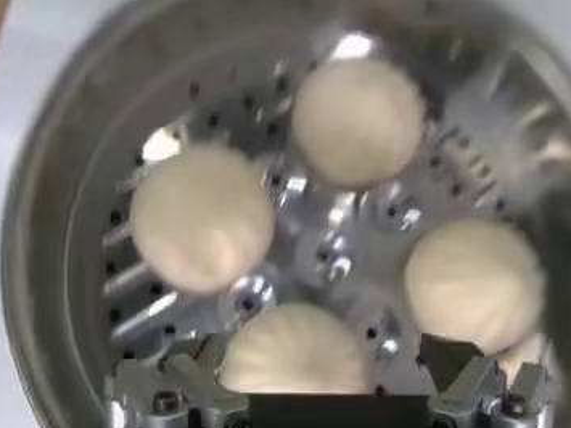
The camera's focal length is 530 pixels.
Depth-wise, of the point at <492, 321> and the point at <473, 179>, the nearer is the point at <492, 321>.
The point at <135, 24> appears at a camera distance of 25 centimeters.
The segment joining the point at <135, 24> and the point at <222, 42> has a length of 6 centimeters.
